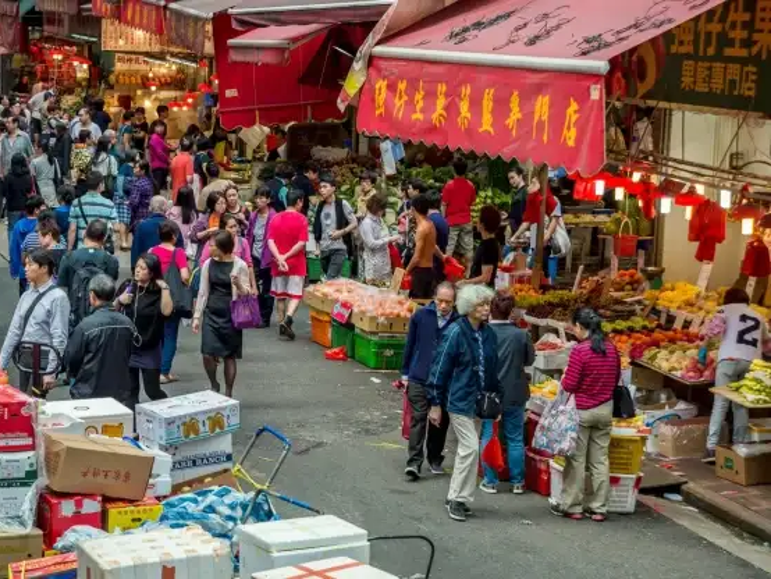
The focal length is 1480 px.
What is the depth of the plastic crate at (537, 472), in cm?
1235.2
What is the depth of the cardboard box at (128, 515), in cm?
853.9
